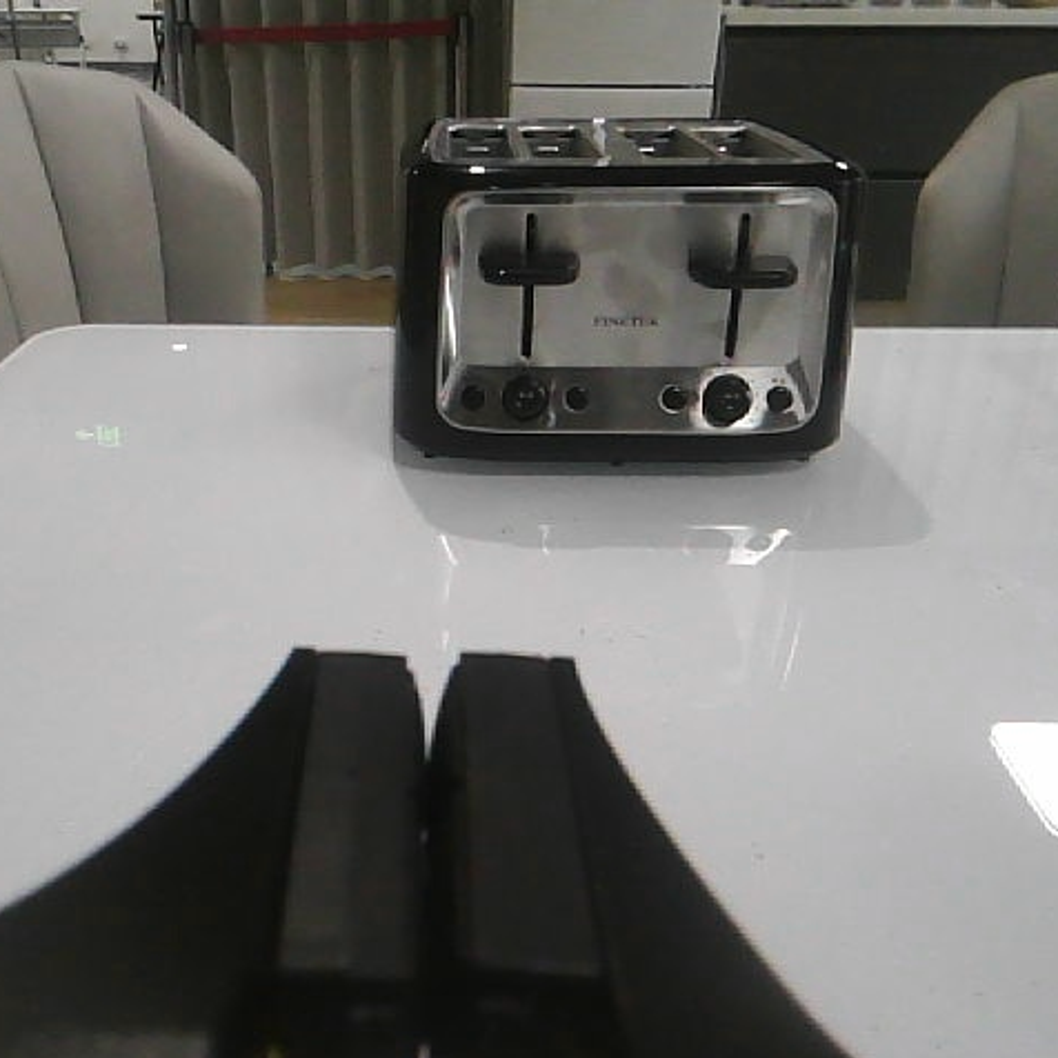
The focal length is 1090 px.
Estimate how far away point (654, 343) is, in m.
0.62
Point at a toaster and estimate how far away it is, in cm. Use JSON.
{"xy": [625, 287], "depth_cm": 60.5}
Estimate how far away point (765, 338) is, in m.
0.62
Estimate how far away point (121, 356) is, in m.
0.85
